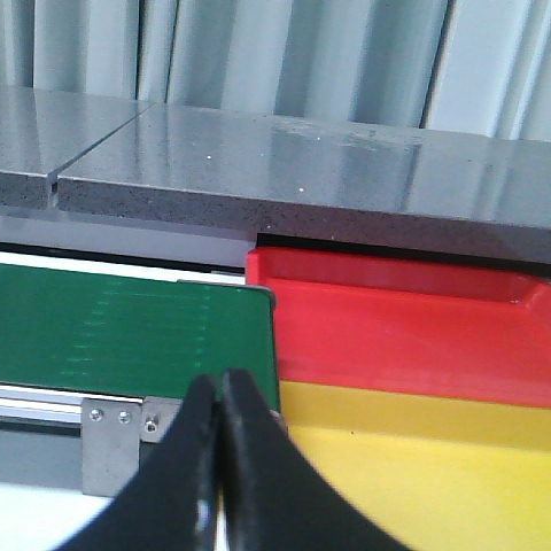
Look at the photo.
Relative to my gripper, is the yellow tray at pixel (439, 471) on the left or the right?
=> right
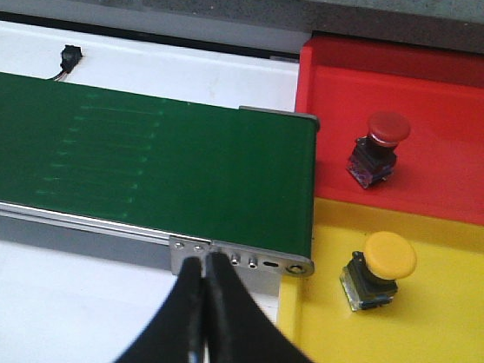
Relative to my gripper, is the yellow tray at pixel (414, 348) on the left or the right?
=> right
